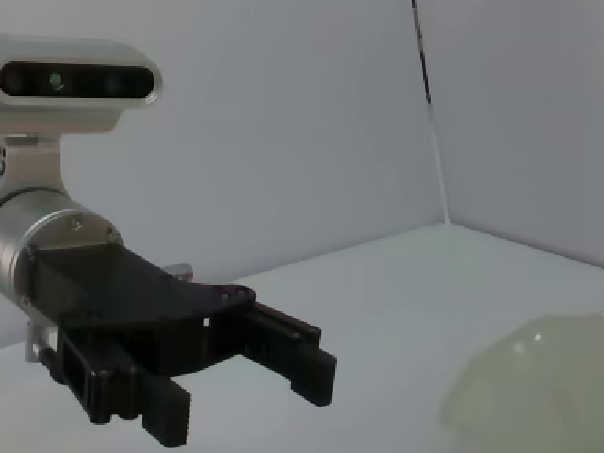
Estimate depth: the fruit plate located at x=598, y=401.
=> about 51.8 cm
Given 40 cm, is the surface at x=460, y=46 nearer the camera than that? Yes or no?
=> no
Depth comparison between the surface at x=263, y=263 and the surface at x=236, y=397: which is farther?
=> the surface at x=263, y=263
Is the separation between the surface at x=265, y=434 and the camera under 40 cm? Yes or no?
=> no
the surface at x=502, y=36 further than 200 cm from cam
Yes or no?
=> no
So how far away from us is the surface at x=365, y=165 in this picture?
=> about 98.0 cm
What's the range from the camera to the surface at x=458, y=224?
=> about 100.7 cm
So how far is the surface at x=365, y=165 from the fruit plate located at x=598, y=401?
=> about 49.7 cm
